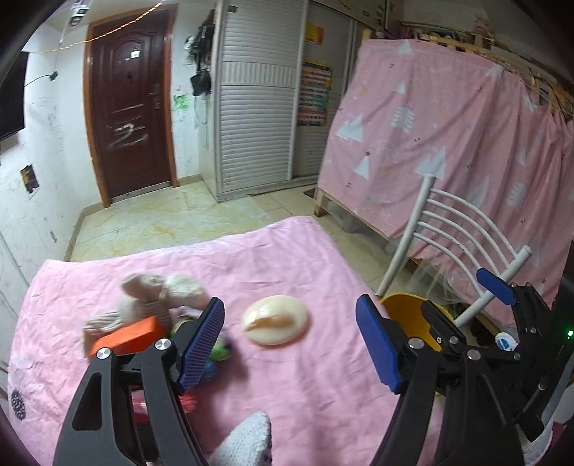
How wide is the smooth pale-cream dome-shaped disc, for grasping purposes in centimeters?
Answer: Approx. 7.5 centimeters
Is the orange cardboard box or is the smooth pale-cream dome-shaped disc the farther one from the camera?
Answer: The smooth pale-cream dome-shaped disc
Give me the range from the camera to the pink-clothed counter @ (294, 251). Give it in centimeters.
Answer: Approx. 32.0 centimeters
